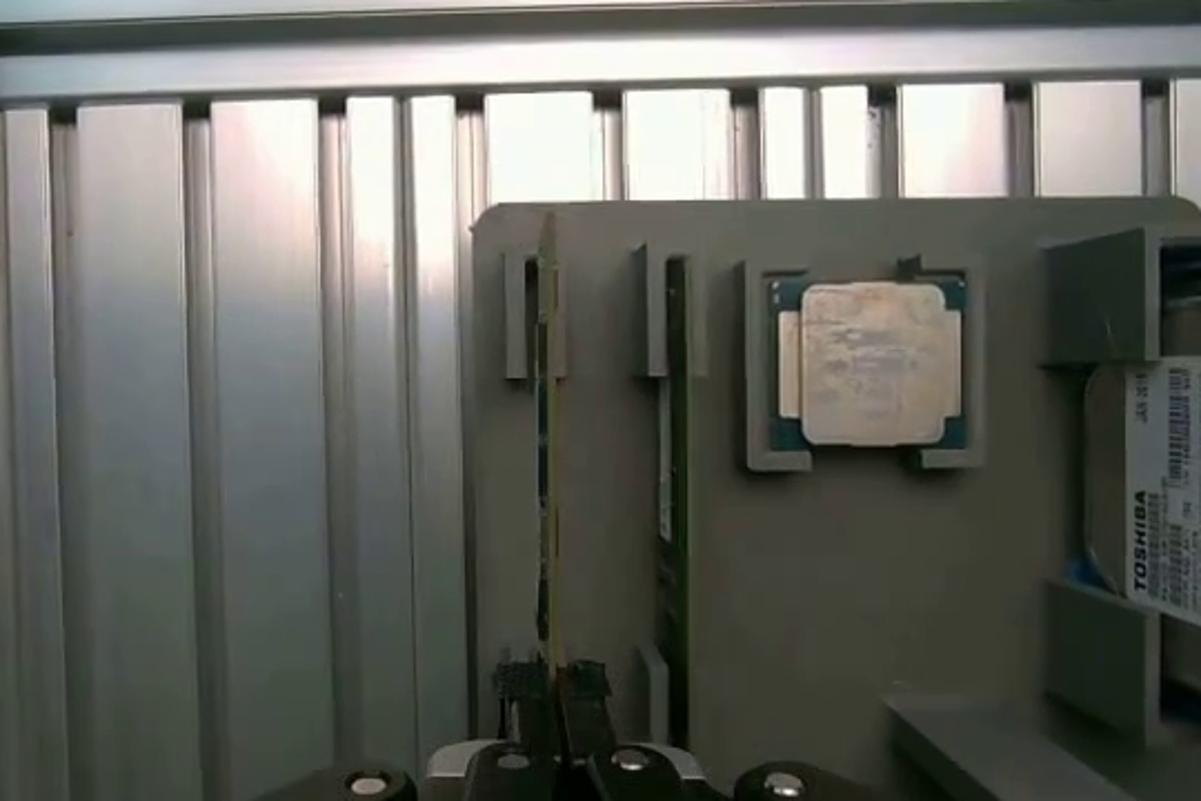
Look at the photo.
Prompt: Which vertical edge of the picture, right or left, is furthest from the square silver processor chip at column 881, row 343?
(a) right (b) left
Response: (b)

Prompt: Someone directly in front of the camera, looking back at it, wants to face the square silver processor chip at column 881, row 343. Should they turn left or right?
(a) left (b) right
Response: (a)

